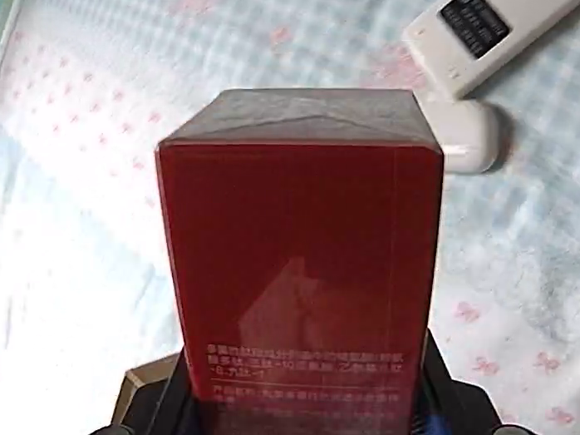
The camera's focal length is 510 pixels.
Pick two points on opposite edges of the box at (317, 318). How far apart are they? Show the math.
Physical size ≈ 4.2 cm
Edge pixels: (180, 317), (426, 319)
Size in pixels = √((426 − 180)² + (319 − 317)²) = 246 px
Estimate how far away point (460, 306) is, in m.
0.31
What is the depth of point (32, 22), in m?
0.55
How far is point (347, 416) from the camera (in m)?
0.09
